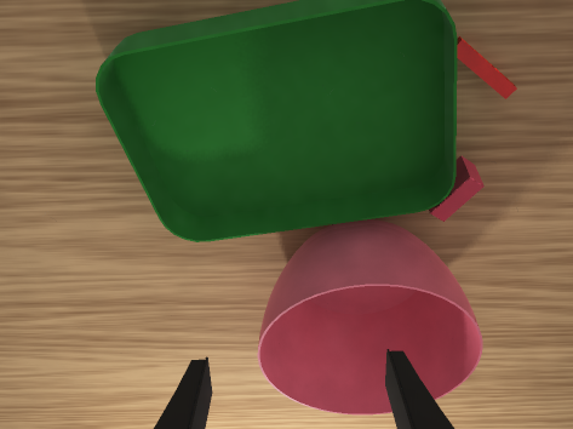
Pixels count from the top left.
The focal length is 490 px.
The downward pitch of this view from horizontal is 51 degrees.
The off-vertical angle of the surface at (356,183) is 90 degrees.
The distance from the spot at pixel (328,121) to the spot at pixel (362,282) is 16.4 cm.
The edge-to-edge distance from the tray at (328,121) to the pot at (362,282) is 1.5 cm.
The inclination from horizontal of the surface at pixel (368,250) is 80 degrees.
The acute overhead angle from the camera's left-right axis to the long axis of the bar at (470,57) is 35 degrees.
